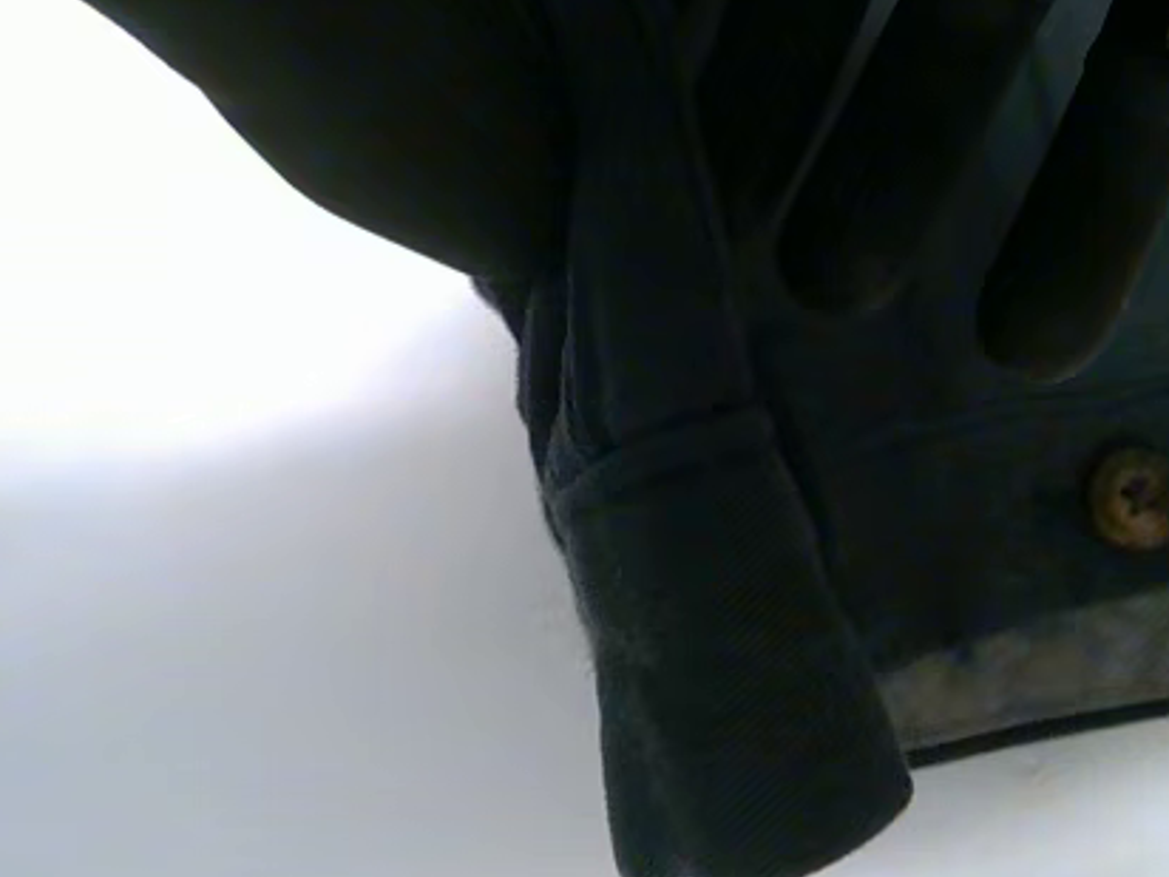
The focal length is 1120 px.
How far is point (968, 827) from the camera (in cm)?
20.4
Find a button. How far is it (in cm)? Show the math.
Position in the image: (1130, 498)
Edges: (1124, 446), (1136, 551)
Span in pixels = √((1136 - 1124)² + (551 - 446)²) = 106 px
Physical span ≈ 2.0 cm
Depth = focal length × physical span / span in pixels = 1120 × 2.0 / 106 = 21.1 cm
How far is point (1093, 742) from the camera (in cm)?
20.7
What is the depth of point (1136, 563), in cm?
21.1
